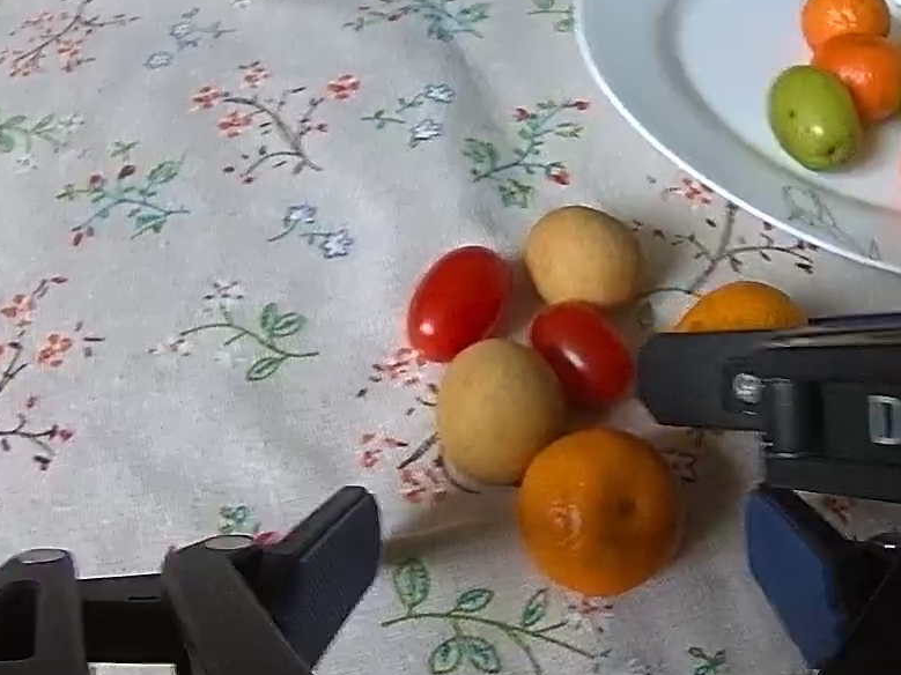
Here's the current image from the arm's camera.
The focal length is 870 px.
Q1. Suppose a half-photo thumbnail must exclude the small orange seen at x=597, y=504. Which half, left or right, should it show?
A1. left

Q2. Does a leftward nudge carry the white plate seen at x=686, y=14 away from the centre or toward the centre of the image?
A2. toward the centre

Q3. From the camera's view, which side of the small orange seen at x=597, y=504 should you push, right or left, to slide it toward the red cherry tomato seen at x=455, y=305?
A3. right

